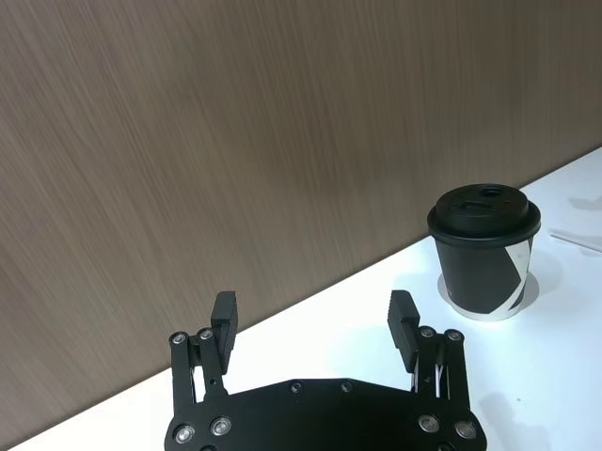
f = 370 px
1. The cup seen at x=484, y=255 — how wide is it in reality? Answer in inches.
3.2 in.
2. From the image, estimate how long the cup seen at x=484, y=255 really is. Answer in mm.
122 mm.
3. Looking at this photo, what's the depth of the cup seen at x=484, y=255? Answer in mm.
295 mm.
